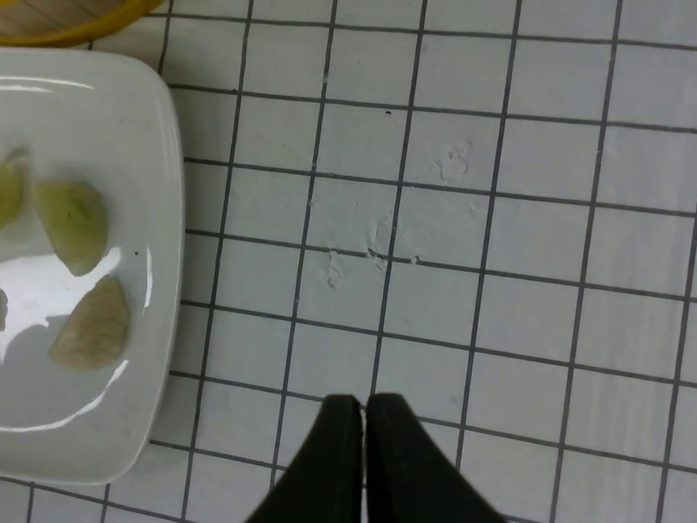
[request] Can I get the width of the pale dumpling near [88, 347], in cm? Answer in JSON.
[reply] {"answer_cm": 3.2}
